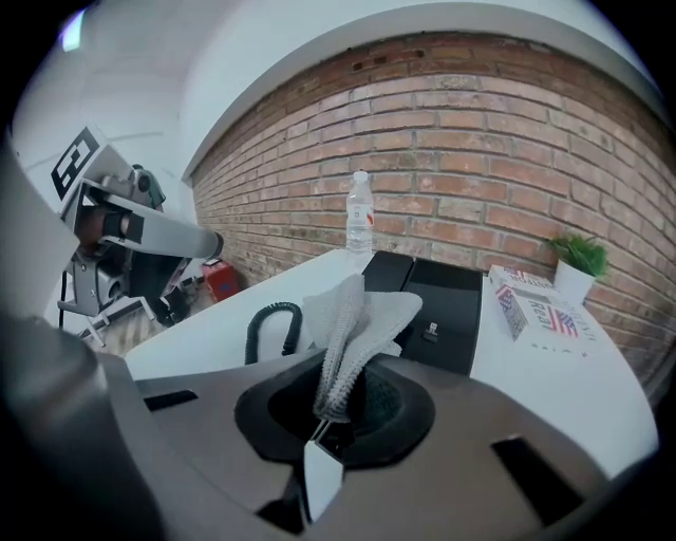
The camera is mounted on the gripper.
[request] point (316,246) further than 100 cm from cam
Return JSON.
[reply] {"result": false}
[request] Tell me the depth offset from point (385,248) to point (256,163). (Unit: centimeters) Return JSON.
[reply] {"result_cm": 19.5}
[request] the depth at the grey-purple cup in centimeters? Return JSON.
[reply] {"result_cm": null}
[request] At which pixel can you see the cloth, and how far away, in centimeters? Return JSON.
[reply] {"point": [355, 317], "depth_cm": 10.5}
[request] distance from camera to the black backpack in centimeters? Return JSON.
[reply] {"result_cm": null}
